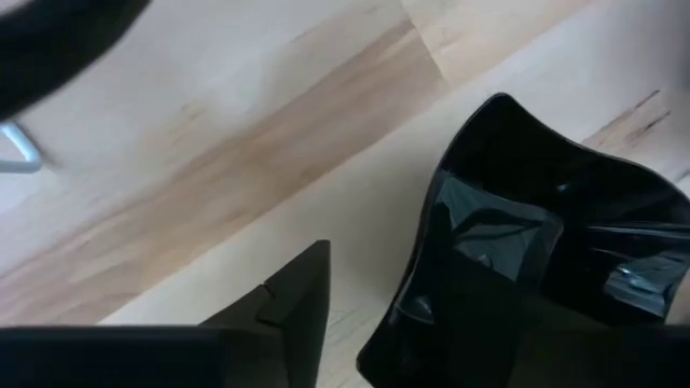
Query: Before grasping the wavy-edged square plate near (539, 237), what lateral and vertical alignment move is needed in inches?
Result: right by 1.9 / up by 0.3
